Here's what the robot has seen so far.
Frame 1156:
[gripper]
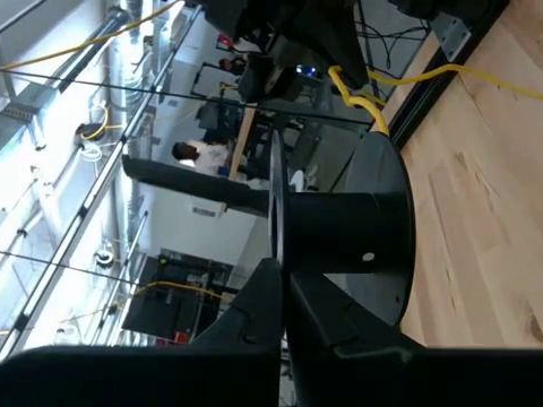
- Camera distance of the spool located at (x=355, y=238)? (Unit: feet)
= 0.4
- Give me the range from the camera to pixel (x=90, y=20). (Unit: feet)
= 13.0
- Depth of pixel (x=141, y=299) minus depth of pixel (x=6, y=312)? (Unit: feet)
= -3.2
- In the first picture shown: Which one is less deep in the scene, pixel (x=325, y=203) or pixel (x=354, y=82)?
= pixel (x=325, y=203)
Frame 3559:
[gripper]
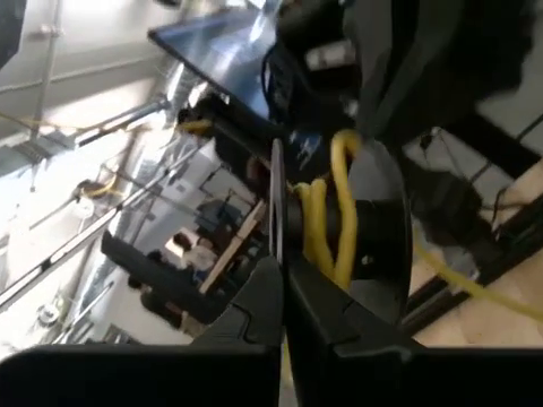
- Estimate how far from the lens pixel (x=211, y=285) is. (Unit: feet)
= 9.6
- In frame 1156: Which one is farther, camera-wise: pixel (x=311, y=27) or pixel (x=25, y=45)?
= pixel (x=25, y=45)
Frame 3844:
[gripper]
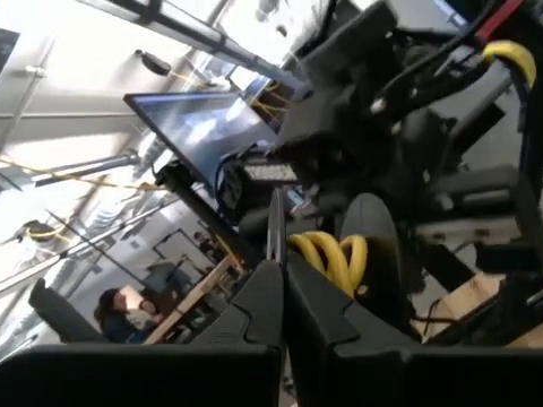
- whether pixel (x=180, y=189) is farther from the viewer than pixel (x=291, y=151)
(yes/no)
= yes
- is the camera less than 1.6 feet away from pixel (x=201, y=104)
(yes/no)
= no
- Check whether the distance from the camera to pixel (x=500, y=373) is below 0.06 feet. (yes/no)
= no
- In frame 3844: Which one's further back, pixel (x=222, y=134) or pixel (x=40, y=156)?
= pixel (x=40, y=156)
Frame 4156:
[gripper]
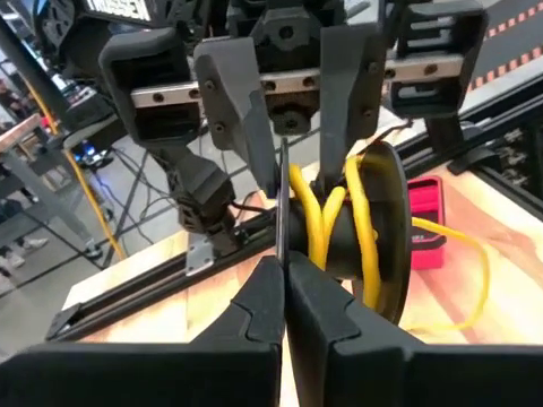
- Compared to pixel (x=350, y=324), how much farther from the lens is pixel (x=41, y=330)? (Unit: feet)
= 6.5
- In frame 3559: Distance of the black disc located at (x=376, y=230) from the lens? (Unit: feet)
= 0.4
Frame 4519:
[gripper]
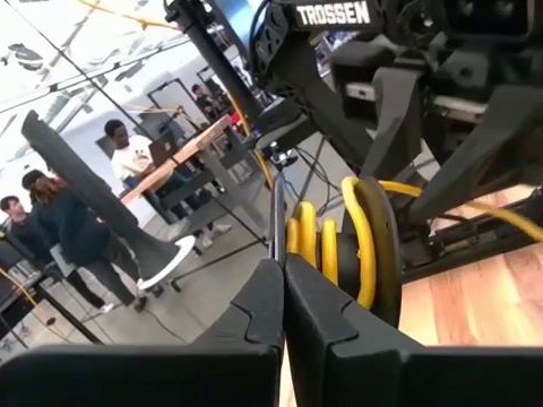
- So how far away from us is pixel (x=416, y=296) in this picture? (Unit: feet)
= 1.8
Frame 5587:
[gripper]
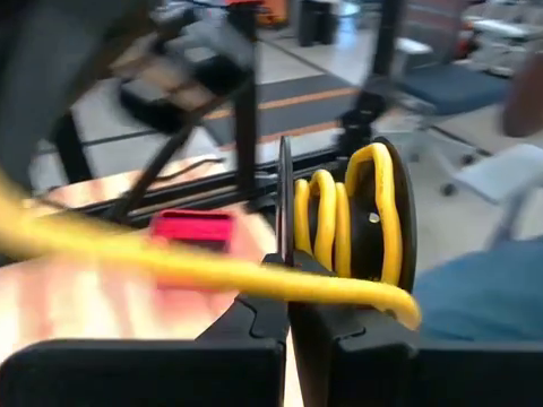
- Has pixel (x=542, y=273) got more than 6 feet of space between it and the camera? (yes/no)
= no
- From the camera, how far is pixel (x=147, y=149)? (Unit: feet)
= 7.4
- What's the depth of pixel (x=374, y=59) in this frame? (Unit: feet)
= 2.2
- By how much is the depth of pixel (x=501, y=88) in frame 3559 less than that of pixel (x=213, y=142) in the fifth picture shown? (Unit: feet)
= 8.8
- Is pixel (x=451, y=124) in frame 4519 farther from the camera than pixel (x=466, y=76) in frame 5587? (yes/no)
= no
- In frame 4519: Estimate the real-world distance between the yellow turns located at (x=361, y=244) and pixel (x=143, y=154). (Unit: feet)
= 10.7
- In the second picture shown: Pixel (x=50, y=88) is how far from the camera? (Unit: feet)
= 10.0
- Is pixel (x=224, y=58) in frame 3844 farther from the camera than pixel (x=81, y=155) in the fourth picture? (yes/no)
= yes
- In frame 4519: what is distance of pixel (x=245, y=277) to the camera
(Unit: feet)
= 8.6
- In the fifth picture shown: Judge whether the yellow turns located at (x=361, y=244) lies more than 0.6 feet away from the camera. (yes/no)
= no
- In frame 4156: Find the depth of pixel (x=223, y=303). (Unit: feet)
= 1.7
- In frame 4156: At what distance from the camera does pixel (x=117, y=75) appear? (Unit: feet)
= 0.6
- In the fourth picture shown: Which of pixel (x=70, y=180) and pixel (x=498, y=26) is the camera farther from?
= pixel (x=70, y=180)
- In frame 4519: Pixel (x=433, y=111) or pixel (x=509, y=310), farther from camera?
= pixel (x=509, y=310)
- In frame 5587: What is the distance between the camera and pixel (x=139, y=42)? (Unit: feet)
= 0.4
